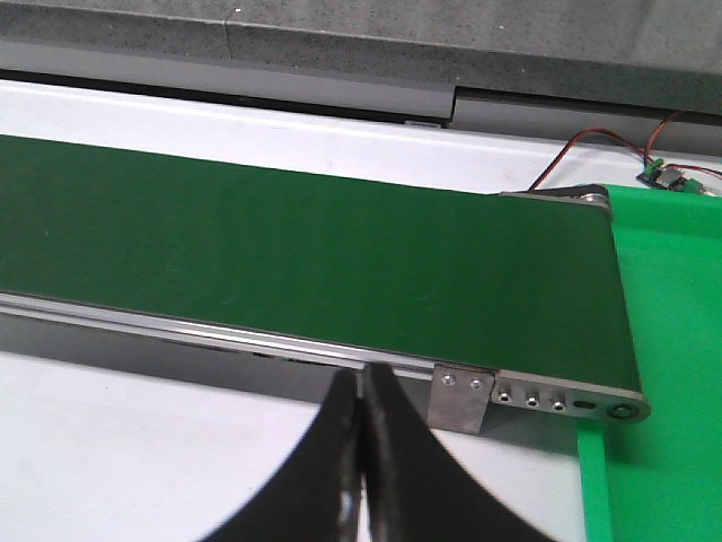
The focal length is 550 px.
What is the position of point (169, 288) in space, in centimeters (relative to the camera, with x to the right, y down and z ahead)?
(-11.5, 1.9, 34.1)

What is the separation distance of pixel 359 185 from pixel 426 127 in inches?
8.09

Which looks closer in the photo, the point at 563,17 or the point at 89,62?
the point at 563,17

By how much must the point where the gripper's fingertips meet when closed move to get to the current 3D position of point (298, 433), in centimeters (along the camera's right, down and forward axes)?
(-4.0, 7.9, 23.5)

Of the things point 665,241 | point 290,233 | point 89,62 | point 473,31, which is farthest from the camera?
point 89,62

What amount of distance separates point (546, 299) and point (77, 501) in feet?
0.98

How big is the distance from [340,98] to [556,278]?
32.6cm

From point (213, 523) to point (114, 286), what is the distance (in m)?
0.15

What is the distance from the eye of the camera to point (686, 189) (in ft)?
1.64

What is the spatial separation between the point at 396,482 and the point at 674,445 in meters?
0.34

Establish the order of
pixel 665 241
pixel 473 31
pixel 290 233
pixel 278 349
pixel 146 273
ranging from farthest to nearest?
pixel 473 31
pixel 665 241
pixel 290 233
pixel 146 273
pixel 278 349

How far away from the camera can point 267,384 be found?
1.187ft

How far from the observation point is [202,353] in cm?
36.4

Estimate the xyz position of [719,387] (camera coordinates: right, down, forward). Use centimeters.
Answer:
(24.0, 8.6, 37.2)

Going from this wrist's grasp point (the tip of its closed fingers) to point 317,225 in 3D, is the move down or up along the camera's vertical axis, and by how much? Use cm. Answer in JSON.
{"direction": "up", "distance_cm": 5.4}

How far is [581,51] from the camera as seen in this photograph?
0.50 m

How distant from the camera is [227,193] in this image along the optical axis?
0.40 metres

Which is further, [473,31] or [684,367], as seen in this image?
[473,31]

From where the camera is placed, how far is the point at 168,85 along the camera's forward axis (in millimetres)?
599

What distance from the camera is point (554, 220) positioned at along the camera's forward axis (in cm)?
38.5

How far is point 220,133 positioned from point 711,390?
476 millimetres

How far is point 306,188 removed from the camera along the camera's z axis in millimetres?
406

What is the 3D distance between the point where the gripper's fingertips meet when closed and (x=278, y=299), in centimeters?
22.5

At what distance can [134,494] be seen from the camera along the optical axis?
0.33 metres

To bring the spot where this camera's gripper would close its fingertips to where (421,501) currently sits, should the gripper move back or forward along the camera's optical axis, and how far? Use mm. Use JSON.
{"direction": "back", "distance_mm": 49}

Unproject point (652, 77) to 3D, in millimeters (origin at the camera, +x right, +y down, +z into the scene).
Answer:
(257, -157, 487)

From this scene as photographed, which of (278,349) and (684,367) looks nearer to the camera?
(278,349)
